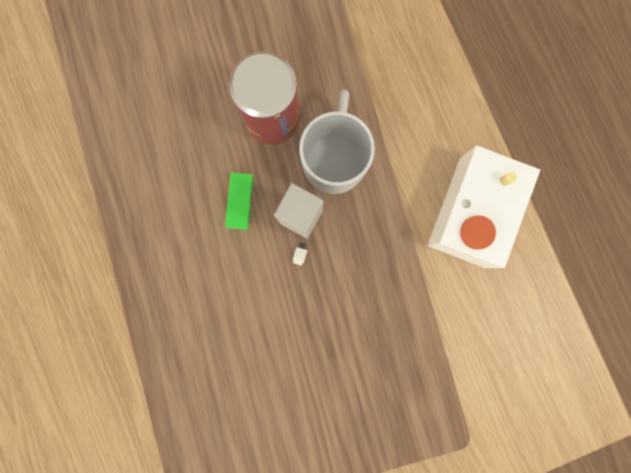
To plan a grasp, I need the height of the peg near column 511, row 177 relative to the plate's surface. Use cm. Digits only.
2

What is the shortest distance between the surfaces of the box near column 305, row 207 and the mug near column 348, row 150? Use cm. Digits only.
2

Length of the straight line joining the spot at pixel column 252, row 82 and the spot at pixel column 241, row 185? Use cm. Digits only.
14

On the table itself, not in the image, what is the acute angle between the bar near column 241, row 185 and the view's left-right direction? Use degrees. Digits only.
85

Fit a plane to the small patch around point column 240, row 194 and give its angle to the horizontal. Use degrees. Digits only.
0

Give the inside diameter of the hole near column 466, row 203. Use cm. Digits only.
1

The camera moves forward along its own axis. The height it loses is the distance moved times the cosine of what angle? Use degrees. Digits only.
4

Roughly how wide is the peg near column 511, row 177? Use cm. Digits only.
1

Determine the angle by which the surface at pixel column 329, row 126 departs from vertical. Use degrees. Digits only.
2

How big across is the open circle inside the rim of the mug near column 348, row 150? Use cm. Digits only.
7

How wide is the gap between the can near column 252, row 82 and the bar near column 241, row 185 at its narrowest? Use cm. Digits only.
4

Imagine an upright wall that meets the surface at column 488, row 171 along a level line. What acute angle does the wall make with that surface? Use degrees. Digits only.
90

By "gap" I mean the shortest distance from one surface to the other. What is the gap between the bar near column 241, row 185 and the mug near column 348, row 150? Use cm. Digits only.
6

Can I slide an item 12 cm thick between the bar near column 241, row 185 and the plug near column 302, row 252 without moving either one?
No.

